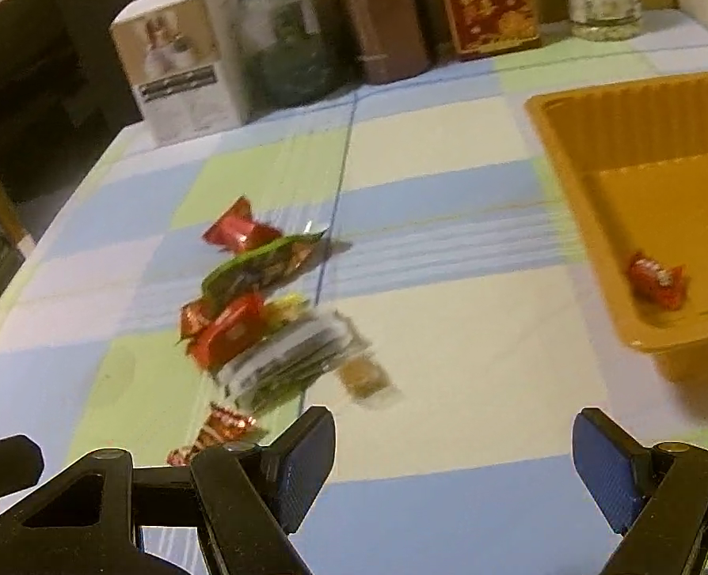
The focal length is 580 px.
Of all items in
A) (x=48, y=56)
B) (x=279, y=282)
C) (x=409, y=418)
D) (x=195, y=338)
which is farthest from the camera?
(x=48, y=56)

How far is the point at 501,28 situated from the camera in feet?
2.145

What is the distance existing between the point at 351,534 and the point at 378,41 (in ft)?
1.888

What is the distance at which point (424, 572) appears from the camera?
248 mm

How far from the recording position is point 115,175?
0.730 m

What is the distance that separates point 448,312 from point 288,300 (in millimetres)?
121

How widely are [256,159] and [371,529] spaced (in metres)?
0.460

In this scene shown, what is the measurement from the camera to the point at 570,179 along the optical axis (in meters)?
0.331

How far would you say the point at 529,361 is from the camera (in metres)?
0.322

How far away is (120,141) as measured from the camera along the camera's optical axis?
0.829m

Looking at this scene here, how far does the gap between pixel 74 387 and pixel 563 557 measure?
1.213 ft

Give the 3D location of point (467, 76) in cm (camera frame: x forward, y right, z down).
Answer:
(65.7, 12.8, -24.9)

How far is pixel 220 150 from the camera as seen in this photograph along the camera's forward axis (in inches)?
27.03

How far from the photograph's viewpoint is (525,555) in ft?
0.780

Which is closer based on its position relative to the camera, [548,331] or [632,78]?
[548,331]

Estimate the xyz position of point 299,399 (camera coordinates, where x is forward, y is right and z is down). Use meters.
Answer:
(0.355, -0.034, 0.068)

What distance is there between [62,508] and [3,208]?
1.165m

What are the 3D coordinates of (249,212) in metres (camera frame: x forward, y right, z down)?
(0.514, -0.092, -0.065)

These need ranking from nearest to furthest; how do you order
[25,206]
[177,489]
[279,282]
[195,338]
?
[177,489]
[195,338]
[279,282]
[25,206]

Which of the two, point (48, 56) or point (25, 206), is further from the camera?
point (25, 206)

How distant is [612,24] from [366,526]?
0.636m

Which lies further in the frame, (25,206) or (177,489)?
(25,206)

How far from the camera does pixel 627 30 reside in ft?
2.044
